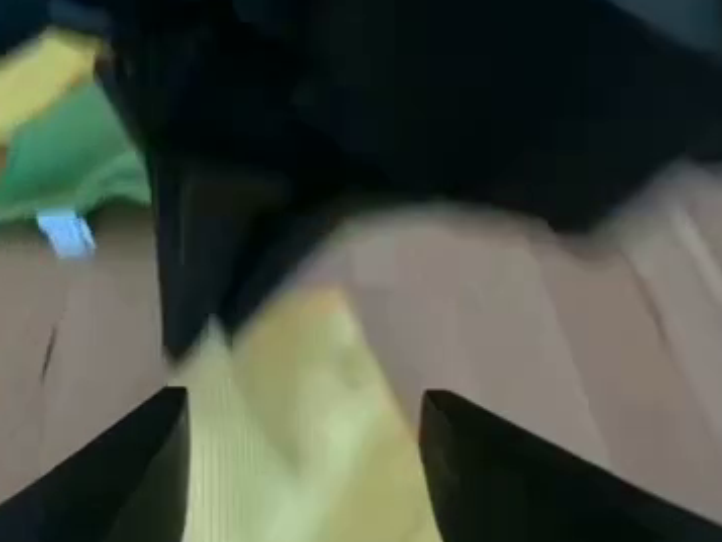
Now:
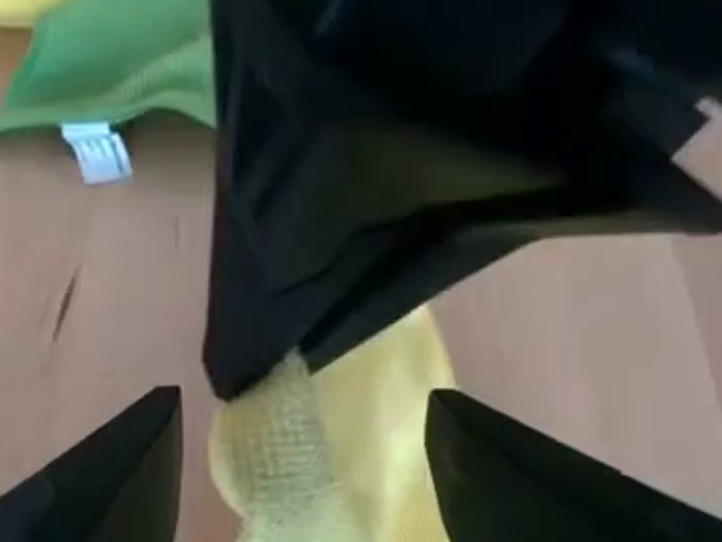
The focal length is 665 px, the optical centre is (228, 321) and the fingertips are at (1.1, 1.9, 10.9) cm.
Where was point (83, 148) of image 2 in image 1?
[55, 231]
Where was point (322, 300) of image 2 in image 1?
[220, 282]
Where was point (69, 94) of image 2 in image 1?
[41, 191]
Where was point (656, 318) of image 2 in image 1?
[526, 325]
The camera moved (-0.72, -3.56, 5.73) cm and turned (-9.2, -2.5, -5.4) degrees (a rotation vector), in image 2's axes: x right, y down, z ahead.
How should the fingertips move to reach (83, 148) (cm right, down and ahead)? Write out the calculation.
Same point in image 1: (55, 231)
Lens distortion: small
Corrected for the turn = (55, 231) rotated by (9.2, 2.5, 5.4) degrees = (94, 105)
Shift in y = 105 - 148 = -43 px
Pixels from centre = 105 - 321 = -216 px
Depth = (focal length · move down - pixels from centre · move ahead) / shift = (665 · (-3.56) - (-216) · 5.73) / (-43) = (-2367.4 - (-1237.68)) / (-43) = -1129.72 / (-43) = 26.3 cm
Right of the camera = (x - centre x) · depth / focal length = (83 - 228) · 26.3 / 665 = -5.7 cm
Down from the camera = (y - centre y) · depth / focal length = (148 - 321) · 26.3 / 665 = -6.8 cm
From the fingertips = (right, down, depth) - fingertips = (-5.7, -6.8, 26.3) - (1.1, 1.9, 10.9) = (-6.8, -8.7, 15.4) cm
Would the fingertips close on that exact spot? no
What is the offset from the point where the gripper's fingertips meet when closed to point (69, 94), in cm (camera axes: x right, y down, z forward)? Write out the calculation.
Same point in image 1: (41, 191)
Lens distortion: small
Corrected for the turn = (41, 191) rotated by (9.2, 2.5, 5.4) degrees = (82, 61)
Shift in y = 61 - 94 = -33 px
Pixels from centre = 61 - 321 = -260 px
Depth = (focal length · move down - pixels from centre · move ahead) / shift = (665 · (-3.56) - (-260) · 5.73) / (-33) = (-2367.4 - (-1489.8)) / (-33) = -877.6 / (-33) = 26.6 cm
Right of the camera = (x - centre x) · depth / focal length = (69 - 228) · 26.6 / 665 = -6.4 cm
Down from the camera = (y - centre y) · depth / focal length = (94 - 321) · 26.6 / 665 = -9.1 cm
From the fingertips = (right, down, depth) - fingertips = (-6.4, -9.1, 26.6) - (1.1, 1.9, 10.9) = (-7.5, -11.0, 15.7) cm
Would the fingertips close on that exact spot? no
